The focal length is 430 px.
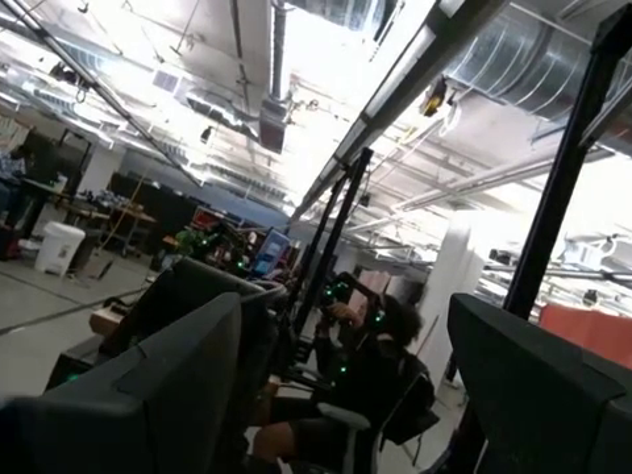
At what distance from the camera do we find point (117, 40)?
16.283 feet

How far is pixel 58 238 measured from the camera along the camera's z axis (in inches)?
194.47

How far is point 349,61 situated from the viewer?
3.602 meters

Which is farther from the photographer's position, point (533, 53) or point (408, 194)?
point (408, 194)

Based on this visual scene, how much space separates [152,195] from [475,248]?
4.276 meters

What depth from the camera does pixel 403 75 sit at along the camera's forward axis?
2.186 metres

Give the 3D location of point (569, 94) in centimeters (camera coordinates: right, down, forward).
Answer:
(144.8, -81.6, 243.1)

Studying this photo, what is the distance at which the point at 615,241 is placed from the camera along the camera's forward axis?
14.546 feet

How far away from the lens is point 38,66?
5.321m

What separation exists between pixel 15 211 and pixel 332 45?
4153 millimetres

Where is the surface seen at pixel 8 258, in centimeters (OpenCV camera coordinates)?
(-358.5, 25.3, 488.3)

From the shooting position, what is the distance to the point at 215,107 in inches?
209.97

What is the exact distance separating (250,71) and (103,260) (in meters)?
3.136

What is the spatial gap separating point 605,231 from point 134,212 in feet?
18.465

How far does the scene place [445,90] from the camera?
357.3 cm

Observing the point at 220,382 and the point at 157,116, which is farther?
the point at 157,116

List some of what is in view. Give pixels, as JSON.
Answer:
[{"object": "seated person", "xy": [357, 369]}]

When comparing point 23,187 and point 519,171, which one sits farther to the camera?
point 23,187
